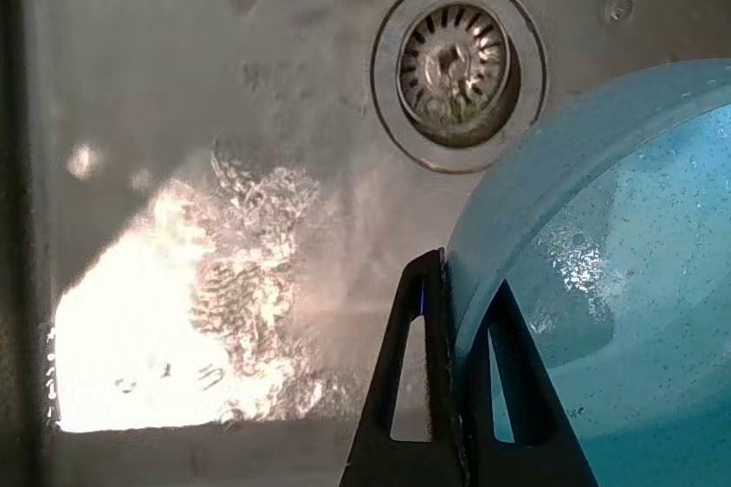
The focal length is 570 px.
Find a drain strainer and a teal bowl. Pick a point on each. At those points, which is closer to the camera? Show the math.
Drain strainer: pixel (460, 74), depth ~ 33.7 cm
Teal bowl: pixel (702, 221), depth ~ 14.8 cm
Depths: 14.8 < 33.7
Closer to the camera: teal bowl
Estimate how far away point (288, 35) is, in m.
0.304
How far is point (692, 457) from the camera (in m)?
0.147
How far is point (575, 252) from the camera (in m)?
0.153
